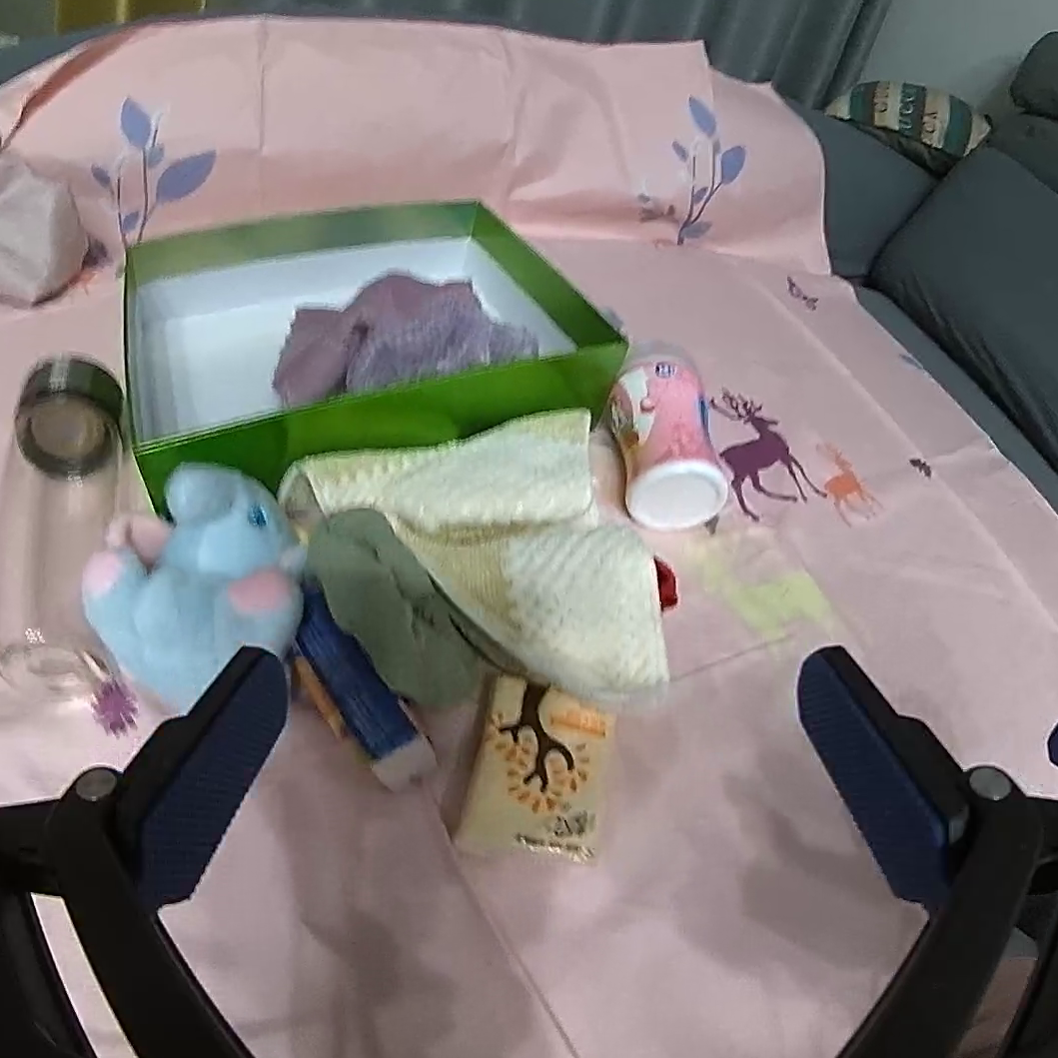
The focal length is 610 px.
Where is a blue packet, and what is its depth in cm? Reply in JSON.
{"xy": [358, 685], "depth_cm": 19.6}
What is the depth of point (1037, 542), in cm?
46.6
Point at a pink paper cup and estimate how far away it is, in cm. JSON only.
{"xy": [666, 446], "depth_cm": 32.7}
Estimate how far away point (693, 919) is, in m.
0.198
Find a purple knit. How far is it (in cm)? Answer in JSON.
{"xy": [398, 331], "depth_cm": 27.3}
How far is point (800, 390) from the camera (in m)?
0.501
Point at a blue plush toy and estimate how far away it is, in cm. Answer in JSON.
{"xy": [198, 575], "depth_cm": 19.9}
